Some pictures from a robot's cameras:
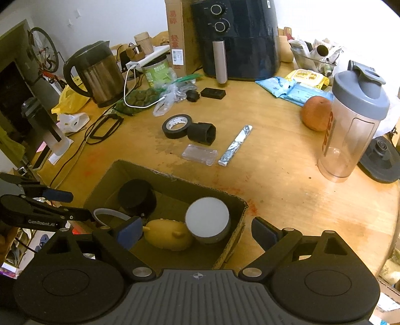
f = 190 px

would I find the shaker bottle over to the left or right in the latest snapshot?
left
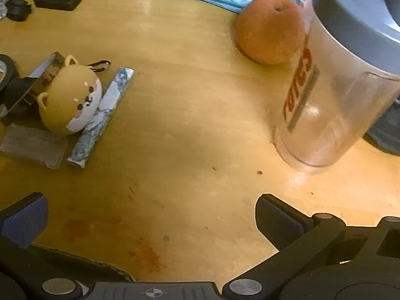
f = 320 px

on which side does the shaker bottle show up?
right
